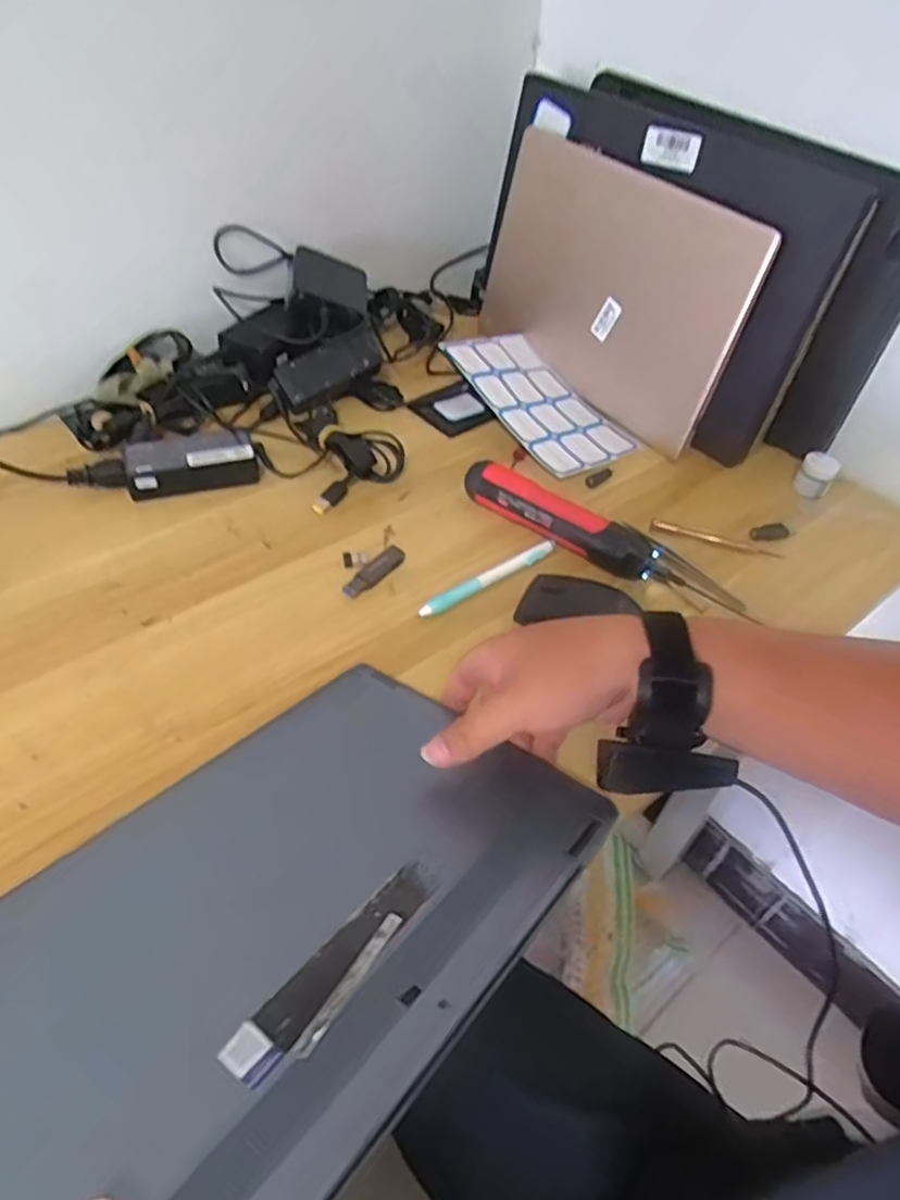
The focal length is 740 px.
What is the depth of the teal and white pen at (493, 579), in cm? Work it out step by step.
Edges: (418, 616), (554, 544)
Actual span across the view ≈ 11.9 cm
Span in pixels = sqrt((554 - 418)^2 + (616 - 544)^2) = 154 px
Distance = focal length * actual span / span in pixels = 740 * 11.9 / 154 = 57.2 cm
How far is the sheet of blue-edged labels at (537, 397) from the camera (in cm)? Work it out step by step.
Edges: (467, 339), (602, 466)
Actual span across the view ≈ 18.3 cm
Span in pixels = sqrt((602 - 467)^2 + (466 - 339)^2) = 185 px
Distance = focal length * actual span / span in pixels = 740 * 18.3 / 185 = 73.2 cm
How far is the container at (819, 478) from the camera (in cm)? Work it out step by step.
Edges: (827, 453), (804, 498)
Actual span across the view ≈ 4.6 cm
Span in pixels = sqrt((827 - 804)^2 + (498 - 453)^2) = 51 px
Distance = focal length * actual span / span in pixels = 740 * 4.6 / 51 = 66.7 cm
